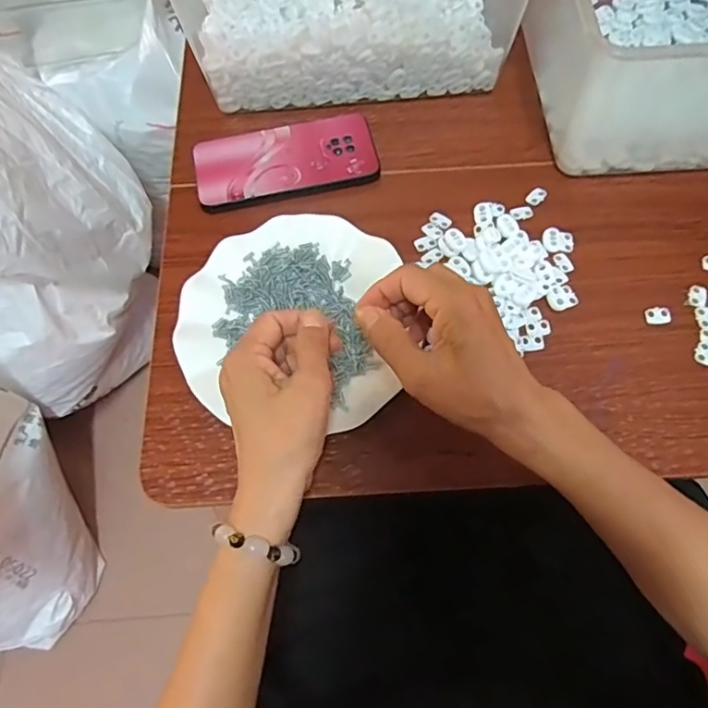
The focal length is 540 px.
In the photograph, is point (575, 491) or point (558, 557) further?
point (558, 557)

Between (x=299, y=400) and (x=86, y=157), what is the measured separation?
23.20 inches

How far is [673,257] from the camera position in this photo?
450 mm

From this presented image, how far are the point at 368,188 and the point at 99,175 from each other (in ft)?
1.422

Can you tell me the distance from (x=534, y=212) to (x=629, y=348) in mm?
141

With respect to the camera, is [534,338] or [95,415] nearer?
[534,338]

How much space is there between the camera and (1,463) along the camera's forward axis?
0.706 metres

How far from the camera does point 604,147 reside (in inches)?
18.22

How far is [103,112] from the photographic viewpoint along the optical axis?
0.780 metres

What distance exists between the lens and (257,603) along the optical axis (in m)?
0.305

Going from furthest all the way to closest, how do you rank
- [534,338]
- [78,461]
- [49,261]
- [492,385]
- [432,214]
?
[78,461], [49,261], [432,214], [534,338], [492,385]

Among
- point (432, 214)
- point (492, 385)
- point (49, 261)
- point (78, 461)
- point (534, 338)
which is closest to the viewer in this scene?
point (492, 385)

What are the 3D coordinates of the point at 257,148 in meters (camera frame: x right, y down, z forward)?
(-0.089, -0.189, 0.496)

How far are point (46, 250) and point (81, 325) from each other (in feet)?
0.403

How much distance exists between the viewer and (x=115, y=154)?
0.735m

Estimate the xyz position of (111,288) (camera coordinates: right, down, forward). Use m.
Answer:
(-0.333, -0.089, 0.742)

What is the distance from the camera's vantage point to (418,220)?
0.473 m

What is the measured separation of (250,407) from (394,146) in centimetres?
31.1

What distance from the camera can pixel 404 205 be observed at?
0.479 metres

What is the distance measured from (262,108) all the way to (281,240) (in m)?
0.168

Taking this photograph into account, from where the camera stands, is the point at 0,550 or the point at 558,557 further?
the point at 0,550

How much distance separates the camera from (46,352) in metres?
0.713

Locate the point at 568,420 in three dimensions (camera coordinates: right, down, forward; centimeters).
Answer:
(12.2, 3.8, 30.7)
